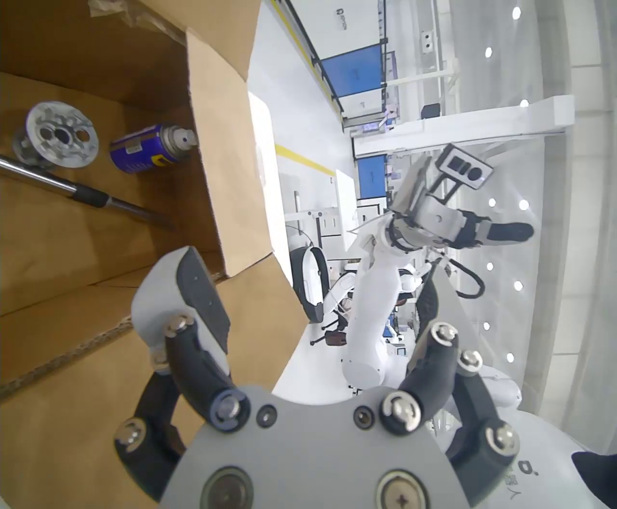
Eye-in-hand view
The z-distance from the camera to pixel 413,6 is 4406 millimeters.
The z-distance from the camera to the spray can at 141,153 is 252 millimeters.
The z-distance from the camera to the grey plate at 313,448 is 53 millimeters.
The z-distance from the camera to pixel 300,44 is 2870 millimeters.
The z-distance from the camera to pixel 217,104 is 224 millimeters.
